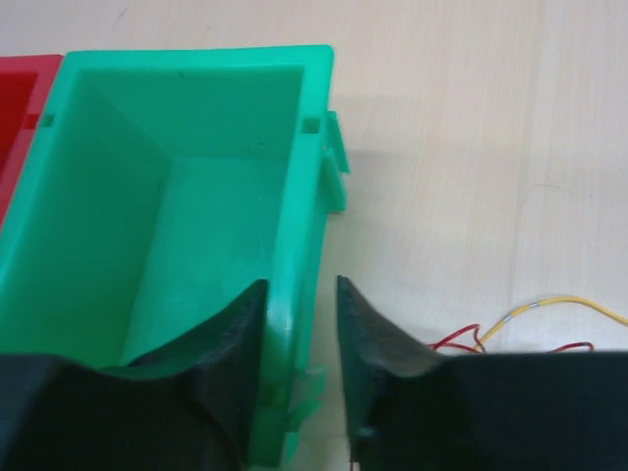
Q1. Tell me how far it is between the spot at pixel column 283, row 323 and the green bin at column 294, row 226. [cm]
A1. approx 3.1 cm

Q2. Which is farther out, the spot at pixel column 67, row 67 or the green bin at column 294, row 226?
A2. The more distant is the spot at pixel column 67, row 67.

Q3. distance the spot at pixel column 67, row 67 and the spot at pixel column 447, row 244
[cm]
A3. The distance is about 18.8 cm.

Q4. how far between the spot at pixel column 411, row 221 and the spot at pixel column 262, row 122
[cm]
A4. Roughly 8.8 cm.

